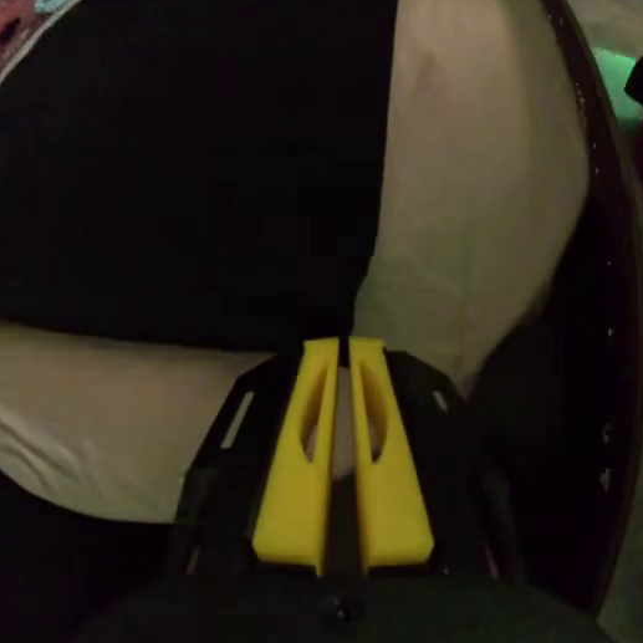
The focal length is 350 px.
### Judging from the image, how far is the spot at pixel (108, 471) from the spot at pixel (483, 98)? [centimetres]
43.7 cm

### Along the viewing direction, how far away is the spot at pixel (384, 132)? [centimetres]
24.4 cm

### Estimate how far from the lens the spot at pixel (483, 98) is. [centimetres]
23.4 cm

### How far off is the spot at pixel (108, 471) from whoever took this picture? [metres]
0.244 m

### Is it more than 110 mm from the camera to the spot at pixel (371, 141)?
yep

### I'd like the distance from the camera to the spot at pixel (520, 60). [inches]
9.2 in

